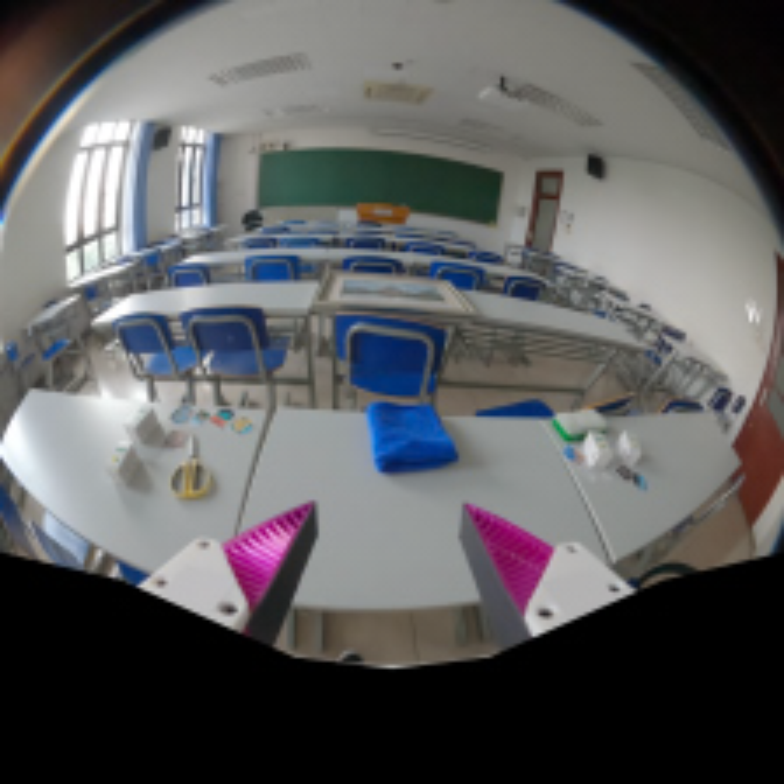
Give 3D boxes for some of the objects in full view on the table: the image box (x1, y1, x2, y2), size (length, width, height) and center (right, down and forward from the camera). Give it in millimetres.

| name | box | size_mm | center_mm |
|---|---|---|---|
| folded blue cloth | [368, 402, 458, 472] | [146, 138, 44] | [31, 81, 561] |

